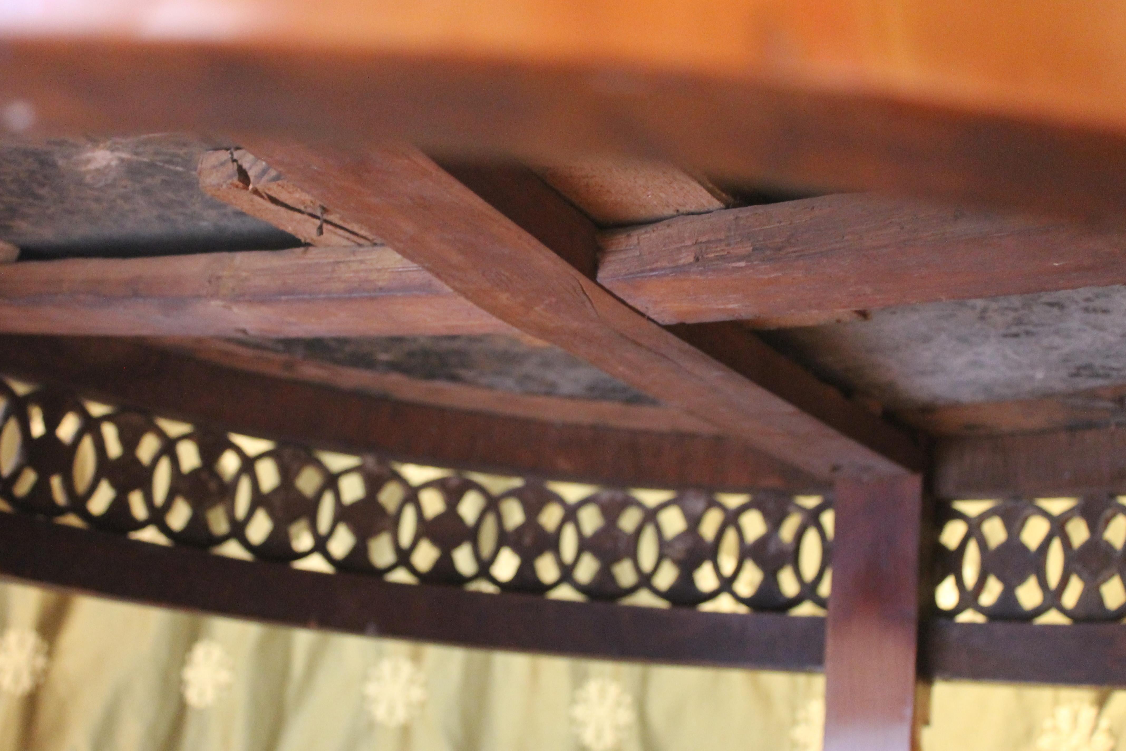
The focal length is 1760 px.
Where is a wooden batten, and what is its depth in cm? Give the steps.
Location: (579, 309)
Edge pixels: (263, 142), (917, 466)
Apparent span = sqrt((917 - 263)^2 + (466 - 142)^2) = 730 px
Actual span: about 25.0 cm
Distance from the camera = focal length * actual span / apparent span = 1760 * 25.0 / 730 = 60.3 cm
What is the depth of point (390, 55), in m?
0.300
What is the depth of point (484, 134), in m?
0.305
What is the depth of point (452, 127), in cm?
30.5
